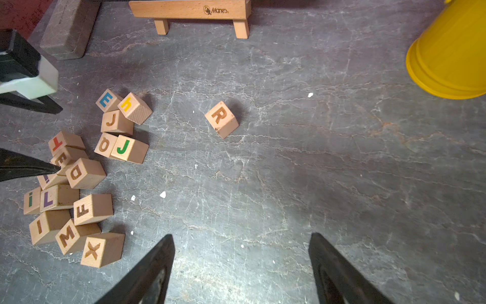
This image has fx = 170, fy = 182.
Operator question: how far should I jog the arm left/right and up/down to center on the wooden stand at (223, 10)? Left: 24 mm; up: 141 mm
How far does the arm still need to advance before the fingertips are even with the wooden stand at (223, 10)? 221 mm
